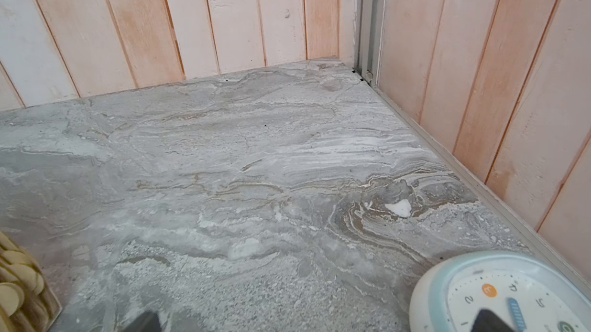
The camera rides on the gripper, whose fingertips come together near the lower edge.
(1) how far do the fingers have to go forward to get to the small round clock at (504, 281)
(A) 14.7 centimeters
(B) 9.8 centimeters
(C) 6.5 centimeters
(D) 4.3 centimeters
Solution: C
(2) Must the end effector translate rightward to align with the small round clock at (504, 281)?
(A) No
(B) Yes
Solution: B
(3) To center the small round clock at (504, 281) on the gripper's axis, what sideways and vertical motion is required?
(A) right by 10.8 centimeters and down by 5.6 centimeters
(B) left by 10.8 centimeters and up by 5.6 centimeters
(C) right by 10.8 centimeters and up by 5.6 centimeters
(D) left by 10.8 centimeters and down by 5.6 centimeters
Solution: A
